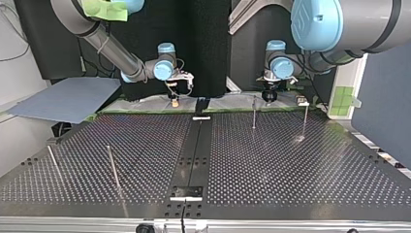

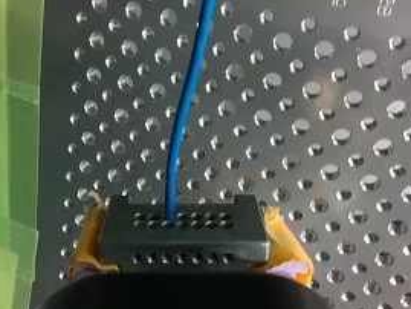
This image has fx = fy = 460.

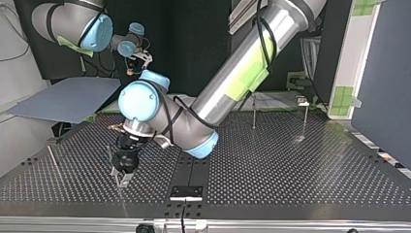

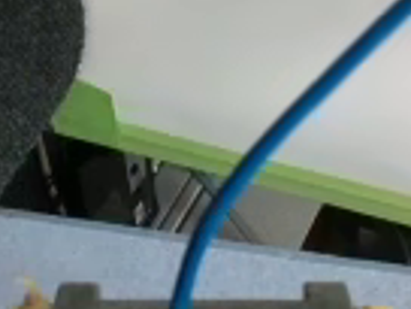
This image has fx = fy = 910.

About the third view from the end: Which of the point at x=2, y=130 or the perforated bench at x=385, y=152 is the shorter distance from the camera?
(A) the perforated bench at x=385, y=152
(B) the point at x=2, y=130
(A) the perforated bench at x=385, y=152
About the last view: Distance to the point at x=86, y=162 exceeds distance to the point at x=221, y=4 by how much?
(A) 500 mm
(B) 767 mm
(A) 500 mm
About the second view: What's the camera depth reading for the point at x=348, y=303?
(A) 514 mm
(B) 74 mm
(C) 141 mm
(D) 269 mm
(D) 269 mm
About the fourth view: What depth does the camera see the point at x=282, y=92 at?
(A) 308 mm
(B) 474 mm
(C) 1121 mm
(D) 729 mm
(B) 474 mm
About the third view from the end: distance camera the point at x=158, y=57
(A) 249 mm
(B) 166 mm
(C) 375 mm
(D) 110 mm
(A) 249 mm
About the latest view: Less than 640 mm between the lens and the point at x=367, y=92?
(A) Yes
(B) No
(A) Yes
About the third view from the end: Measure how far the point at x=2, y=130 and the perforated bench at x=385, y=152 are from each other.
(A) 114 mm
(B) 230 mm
(B) 230 mm
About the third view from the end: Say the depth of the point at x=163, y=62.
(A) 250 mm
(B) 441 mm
(A) 250 mm
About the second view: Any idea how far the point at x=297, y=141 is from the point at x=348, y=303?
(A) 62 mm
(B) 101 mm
(B) 101 mm
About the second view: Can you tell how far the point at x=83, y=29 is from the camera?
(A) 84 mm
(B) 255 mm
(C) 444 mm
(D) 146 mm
(B) 255 mm
